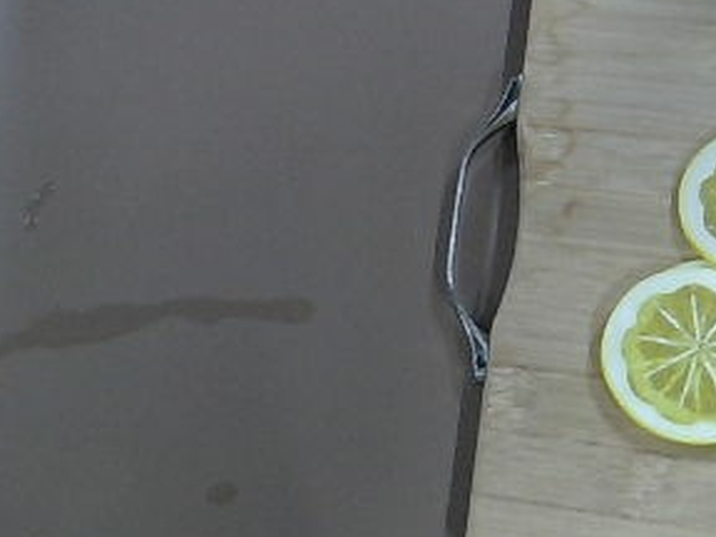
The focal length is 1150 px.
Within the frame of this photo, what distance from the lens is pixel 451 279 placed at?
1.373 feet

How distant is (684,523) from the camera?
1.219 ft

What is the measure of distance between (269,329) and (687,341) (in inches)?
5.57

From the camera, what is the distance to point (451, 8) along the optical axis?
0.462 metres

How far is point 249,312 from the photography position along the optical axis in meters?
0.422

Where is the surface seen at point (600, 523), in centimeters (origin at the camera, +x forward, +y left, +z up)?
(37.3, -7.6, -8.1)

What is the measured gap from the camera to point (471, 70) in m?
0.451

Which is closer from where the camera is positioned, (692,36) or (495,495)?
(495,495)

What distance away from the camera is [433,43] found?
0.457 m

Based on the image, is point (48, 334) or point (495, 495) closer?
point (495, 495)

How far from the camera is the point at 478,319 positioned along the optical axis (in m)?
0.414

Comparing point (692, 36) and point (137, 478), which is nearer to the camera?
point (137, 478)

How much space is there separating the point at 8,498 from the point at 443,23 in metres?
0.245

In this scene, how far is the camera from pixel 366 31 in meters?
0.461

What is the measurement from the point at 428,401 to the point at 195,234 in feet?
0.356

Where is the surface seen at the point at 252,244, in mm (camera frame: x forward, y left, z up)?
(431, 40, 9)

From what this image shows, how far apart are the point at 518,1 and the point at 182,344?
186 millimetres

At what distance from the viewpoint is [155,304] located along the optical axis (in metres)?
0.425

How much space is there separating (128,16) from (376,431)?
202 millimetres

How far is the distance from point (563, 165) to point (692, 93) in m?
0.052

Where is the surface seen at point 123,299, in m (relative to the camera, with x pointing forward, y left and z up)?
(0.426, 0.088, -0.012)
